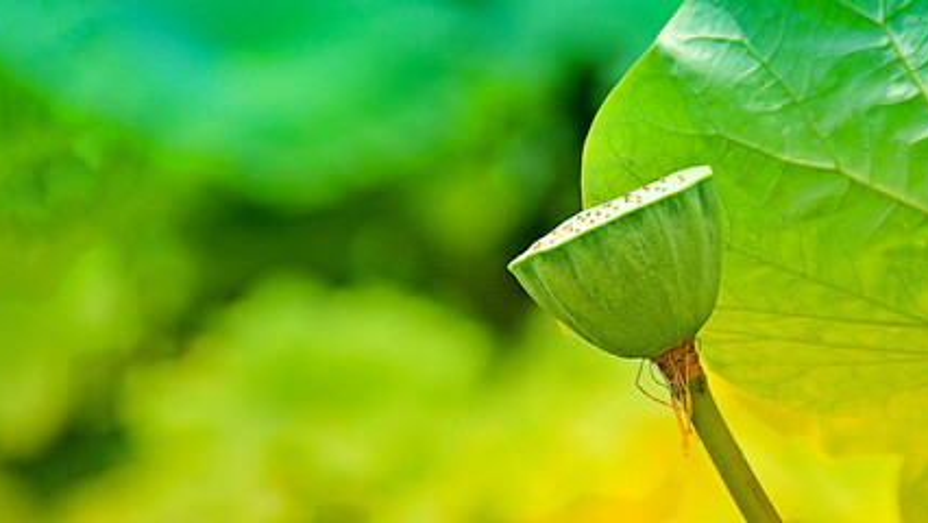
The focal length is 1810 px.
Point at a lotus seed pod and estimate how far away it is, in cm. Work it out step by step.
Position in the image: (632, 266)
Edges: (545, 308), (719, 223)
Apparent size = sqrt((719 - 545)^2 + (308 - 223)^2) = 194 px
True size ≈ 8.1 cm
Distance from the camera = focal length * true size / apparent size = 1810 * 8.1 / 194 = 75.6 cm
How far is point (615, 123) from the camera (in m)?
0.927
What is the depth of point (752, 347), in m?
0.997
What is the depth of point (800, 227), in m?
0.897
